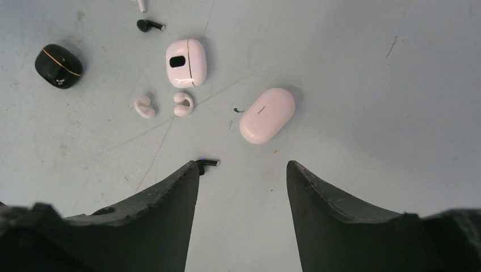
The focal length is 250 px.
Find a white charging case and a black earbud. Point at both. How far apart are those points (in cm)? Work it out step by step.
White charging case: at (186, 62), depth ≈ 26.4 cm
Black earbud: at (146, 25), depth ≈ 28.5 cm
Offset across the image ≈ 7.2 cm
Depth offset = 28.5 − 26.4 = 2.1 cm
Distance = √(offset across the image² + depth offset²) = √(7.2² + 2.1²) = 7.5 cm
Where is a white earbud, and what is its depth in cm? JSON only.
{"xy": [184, 107], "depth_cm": 27.7}
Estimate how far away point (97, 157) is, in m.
0.303
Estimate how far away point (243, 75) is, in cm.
28.0
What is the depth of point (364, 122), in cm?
26.3
